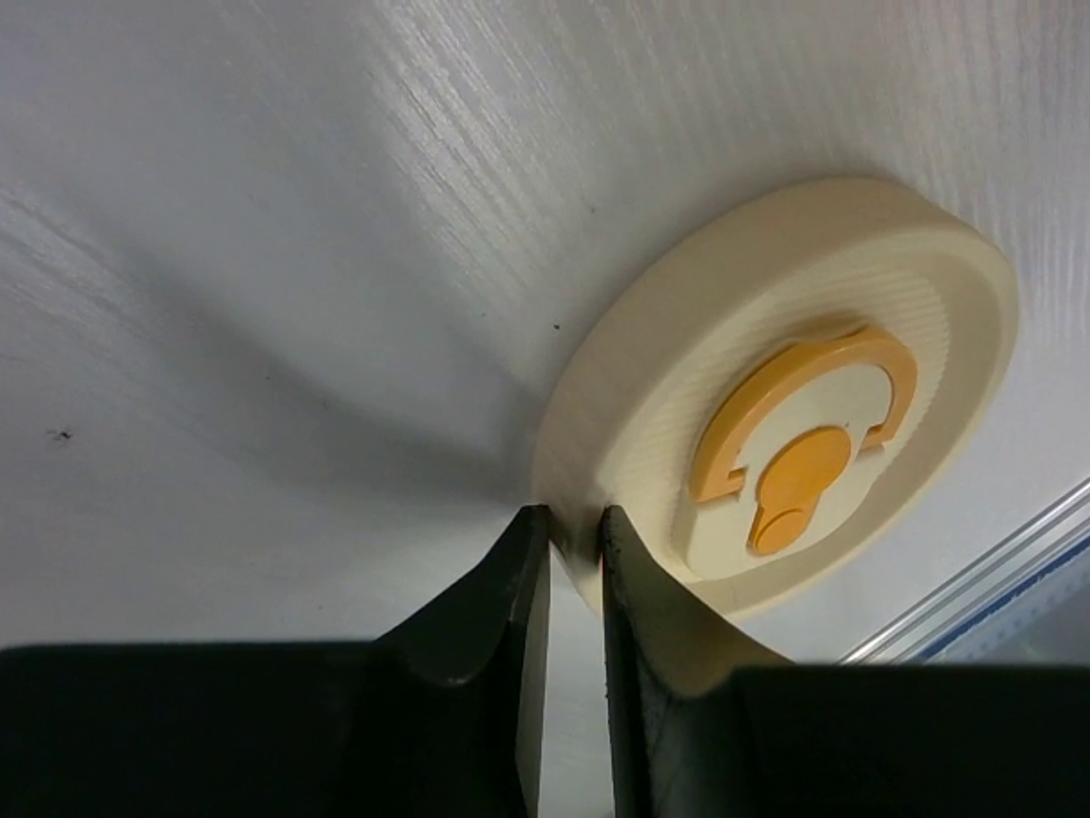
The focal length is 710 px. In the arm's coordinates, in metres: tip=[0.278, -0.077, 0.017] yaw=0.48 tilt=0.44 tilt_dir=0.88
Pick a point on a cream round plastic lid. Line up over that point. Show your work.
Cream round plastic lid: pixel (792, 373)
Spot straight below the gripper: (571, 523)
Gap right in the image ≈ 0.040 m
Gap up in the image ≈ 0.034 m
Image right, in the arm's axes = (cos(yaw), sin(yaw)) = (cos(0.48), sin(0.48)) = (0.887, 0.462)
Image up, in the arm's axes = (-sin(yaw), cos(yaw)) = (-0.462, 0.887)
Move = gap right × image right + gap up × image up = 0.040 × (0.887, 0.462) + 0.034 × (-0.462, 0.887) = (0.020, 0.049) m
Target = tip + move = (0.278, -0.077) + (0.020, 0.049) = (0.298, -0.028) m
Length of the move = √(0.020² + 0.049²) = 0.053 m
Lined up already (within 0.02 m)? 0.053 ≥ 0.02, so no
